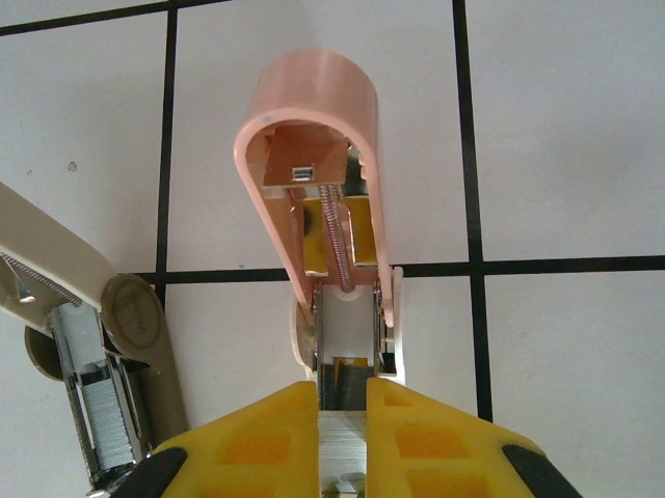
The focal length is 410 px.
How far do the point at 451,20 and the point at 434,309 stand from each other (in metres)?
0.091

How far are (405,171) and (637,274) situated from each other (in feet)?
0.228

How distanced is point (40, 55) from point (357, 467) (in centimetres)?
18.4

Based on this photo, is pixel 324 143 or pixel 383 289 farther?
pixel 383 289

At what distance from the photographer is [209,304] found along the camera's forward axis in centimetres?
13.1

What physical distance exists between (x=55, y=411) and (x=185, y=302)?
58mm

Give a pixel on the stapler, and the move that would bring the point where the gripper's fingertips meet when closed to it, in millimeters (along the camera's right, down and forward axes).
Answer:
[323,156], offset (-3, -49, -30)

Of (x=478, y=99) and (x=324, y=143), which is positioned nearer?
(x=324, y=143)

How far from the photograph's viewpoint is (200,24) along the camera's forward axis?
146 mm

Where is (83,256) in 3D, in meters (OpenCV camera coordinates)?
(-0.066, 0.001, 0.109)

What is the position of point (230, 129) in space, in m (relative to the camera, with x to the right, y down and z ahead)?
(-0.034, -0.042, 0.138)

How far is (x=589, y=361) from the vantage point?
11.0 centimetres

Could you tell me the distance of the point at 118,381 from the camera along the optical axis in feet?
0.369

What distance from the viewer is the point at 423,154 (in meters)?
0.125

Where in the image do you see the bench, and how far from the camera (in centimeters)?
[572,125], 11.9 centimeters

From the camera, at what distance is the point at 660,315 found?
108 mm

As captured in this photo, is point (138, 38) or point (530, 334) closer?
point (530, 334)

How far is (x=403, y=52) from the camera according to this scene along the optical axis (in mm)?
131

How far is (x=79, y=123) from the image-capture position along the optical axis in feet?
0.490
